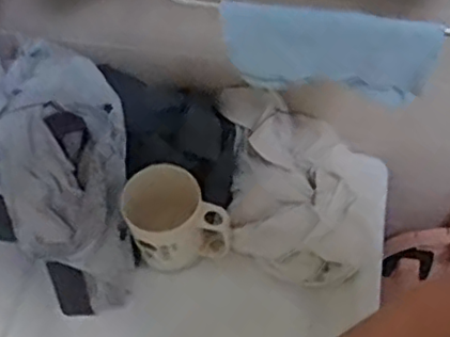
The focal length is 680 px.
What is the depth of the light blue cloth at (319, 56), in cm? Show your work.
Edges: (222, 35), (437, 64)
True size ≈ 16.3 cm
Size in pixels = √((437 − 222)² + (64 − 35)²) = 217 px
Distance from the camera = focal length × true size / size in pixels = 680 × 16.3 / 217 = 51.1 cm
